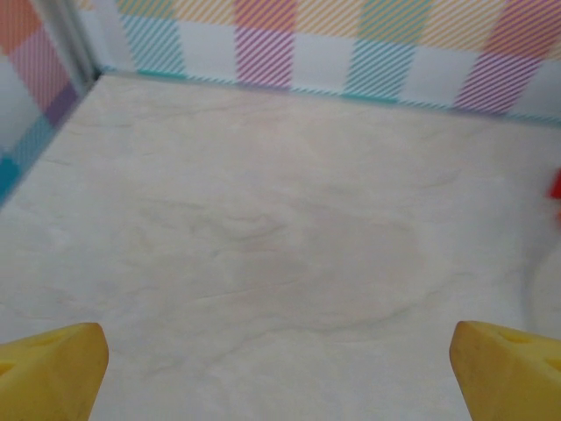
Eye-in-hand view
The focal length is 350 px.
**Check if the surface at <276, 28> is closer to camera than the surface at <394, 351>. True or false?**
false

**From this vantage point, how far off is the surface at <308, 74>, in inches? Just the number.**
21.3

**The surface at <88, 271> is how far from the surface at <394, 351>, in inches? Just the number.**
12.2

**Depth of the surface at <278, 176> from the viewer, in inches? Just the number.**
17.0

**From this vantage point, how far off is the surface at <88, 271>, in inches? Just the number.**
13.8

**is the surface at <300, 266> more distant from the lens than the surface at <330, 134>
True or false?**
false

